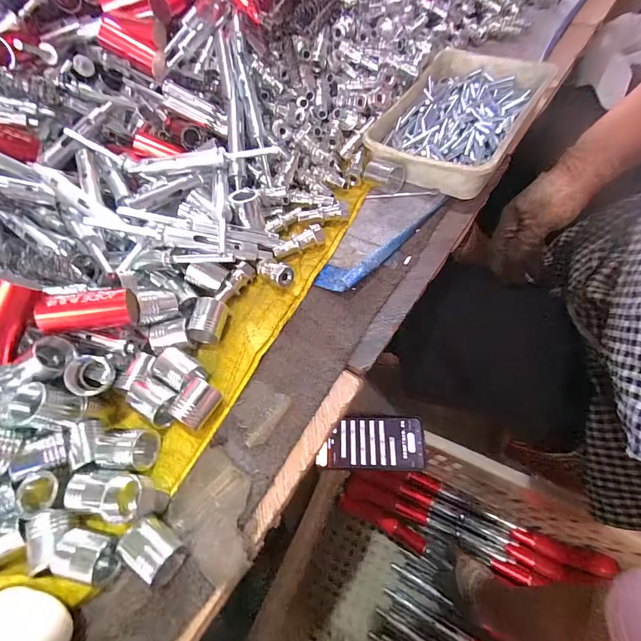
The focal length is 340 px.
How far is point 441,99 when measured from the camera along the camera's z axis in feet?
1.329

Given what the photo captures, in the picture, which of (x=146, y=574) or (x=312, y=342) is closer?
(x=146, y=574)

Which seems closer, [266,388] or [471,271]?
[266,388]

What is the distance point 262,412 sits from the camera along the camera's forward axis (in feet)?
0.897

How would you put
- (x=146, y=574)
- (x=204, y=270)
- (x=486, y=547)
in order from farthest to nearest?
(x=486, y=547) > (x=204, y=270) > (x=146, y=574)

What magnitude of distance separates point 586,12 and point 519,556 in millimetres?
902

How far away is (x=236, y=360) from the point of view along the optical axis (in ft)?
0.976

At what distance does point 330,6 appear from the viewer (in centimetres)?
40.1

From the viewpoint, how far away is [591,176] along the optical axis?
35.1 centimetres

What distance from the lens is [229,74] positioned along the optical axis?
1.326 ft

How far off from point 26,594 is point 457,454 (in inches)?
18.66

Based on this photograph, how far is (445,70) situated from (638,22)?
756mm

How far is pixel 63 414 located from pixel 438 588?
721 mm

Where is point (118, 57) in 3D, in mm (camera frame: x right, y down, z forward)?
(-236, -307, 402)

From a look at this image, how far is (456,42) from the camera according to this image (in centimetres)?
49.1

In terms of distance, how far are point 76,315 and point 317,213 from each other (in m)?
0.232

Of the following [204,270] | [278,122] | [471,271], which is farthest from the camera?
[471,271]

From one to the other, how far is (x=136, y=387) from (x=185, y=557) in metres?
0.125

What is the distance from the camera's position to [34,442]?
25.0 centimetres

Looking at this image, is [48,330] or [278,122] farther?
[278,122]

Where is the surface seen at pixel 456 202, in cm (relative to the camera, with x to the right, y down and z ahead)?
(14.1, -12.3, 35.7)

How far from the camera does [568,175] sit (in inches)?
14.29

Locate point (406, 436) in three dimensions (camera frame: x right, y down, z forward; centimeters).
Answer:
(12.6, 16.9, 50.4)
